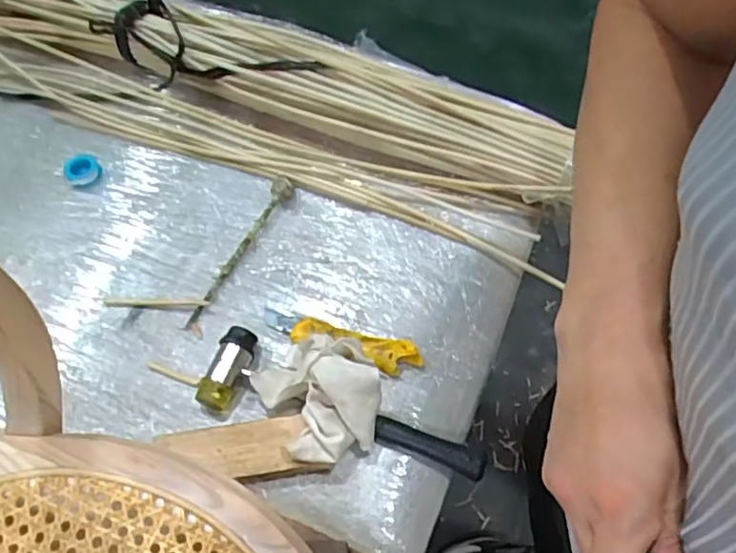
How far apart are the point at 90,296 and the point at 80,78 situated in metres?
0.348

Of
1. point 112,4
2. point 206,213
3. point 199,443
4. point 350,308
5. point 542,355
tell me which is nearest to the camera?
point 199,443

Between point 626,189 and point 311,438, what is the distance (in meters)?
0.341

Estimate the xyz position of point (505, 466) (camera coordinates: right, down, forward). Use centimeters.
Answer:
(29.9, 41.3, 130.4)

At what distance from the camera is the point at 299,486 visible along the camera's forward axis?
0.560 meters

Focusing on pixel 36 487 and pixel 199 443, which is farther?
pixel 199 443

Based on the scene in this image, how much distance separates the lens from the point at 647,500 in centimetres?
30.7

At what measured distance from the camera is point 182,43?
750 millimetres

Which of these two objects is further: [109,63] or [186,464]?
[109,63]

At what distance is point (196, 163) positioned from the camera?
2.467 feet

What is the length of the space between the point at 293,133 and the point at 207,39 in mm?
155

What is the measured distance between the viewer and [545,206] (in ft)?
2.320

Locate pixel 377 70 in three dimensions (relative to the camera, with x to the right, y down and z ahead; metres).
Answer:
(0.011, -0.252, 0.733)

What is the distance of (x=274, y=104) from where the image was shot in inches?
29.35

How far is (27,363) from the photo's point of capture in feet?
1.373

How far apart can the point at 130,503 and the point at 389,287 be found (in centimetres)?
33.3

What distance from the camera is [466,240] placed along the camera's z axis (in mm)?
689

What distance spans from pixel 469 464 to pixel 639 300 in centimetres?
27.1

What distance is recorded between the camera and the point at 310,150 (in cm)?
75.7

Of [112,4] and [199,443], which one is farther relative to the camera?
[112,4]

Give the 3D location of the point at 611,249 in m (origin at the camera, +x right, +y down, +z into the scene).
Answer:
(0.146, -0.016, 0.360)

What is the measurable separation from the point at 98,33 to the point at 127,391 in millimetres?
505

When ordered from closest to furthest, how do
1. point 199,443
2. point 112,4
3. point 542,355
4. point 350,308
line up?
point 199,443 < point 350,308 < point 112,4 < point 542,355
